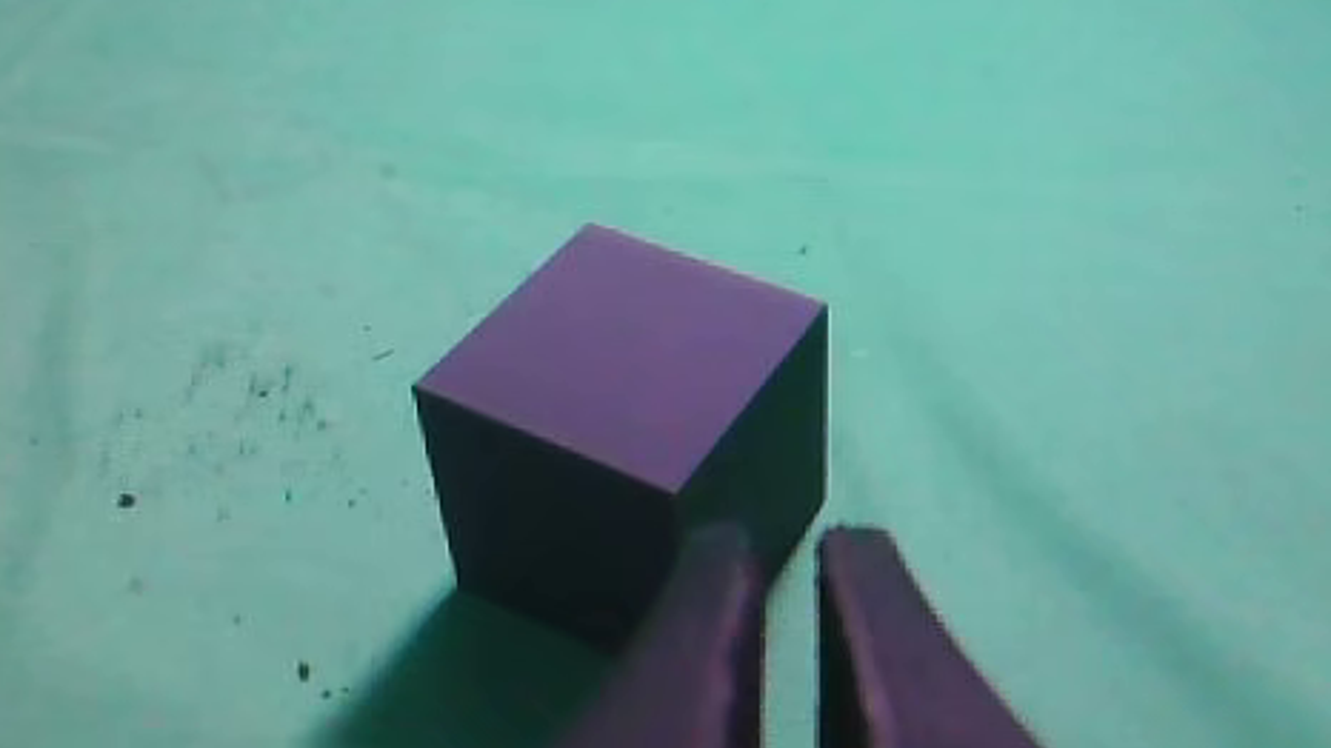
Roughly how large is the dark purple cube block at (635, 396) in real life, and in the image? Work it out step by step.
Real size ≈ 7.5 cm
Edges: (556, 628), (684, 255)
Size in pixels = √((684 − 556)² + (628 − 255)²) = 394 px
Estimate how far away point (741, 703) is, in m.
0.09
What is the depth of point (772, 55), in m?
0.44
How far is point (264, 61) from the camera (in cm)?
44.4
